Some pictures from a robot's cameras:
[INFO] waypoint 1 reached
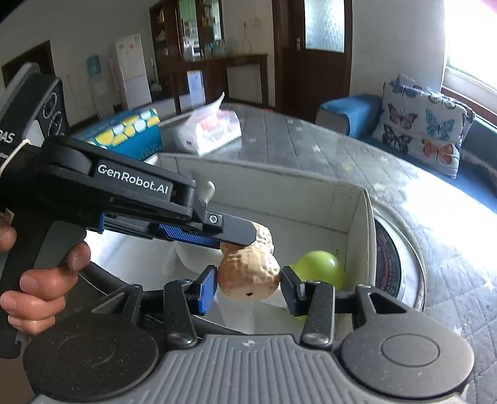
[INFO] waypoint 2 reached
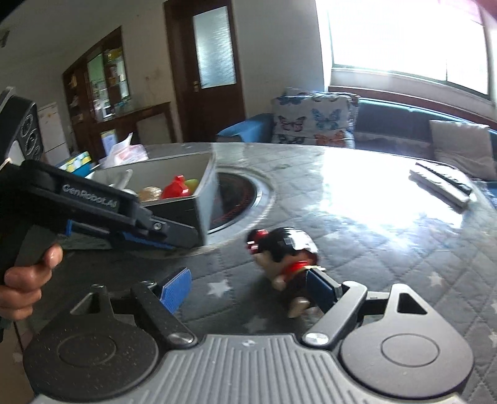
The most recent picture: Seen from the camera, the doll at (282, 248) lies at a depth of 18 centimetres.
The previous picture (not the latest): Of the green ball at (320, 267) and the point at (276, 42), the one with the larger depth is the point at (276, 42).
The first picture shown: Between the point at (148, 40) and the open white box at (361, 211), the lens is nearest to the open white box at (361, 211).
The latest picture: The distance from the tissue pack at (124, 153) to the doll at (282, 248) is 57 centimetres.
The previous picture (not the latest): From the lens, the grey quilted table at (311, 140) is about 47 centimetres away.
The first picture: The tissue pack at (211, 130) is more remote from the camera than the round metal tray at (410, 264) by 20 centimetres.
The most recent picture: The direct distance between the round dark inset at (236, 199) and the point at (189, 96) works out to 256 centimetres.
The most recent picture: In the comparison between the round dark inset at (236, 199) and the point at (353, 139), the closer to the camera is the round dark inset at (236, 199).
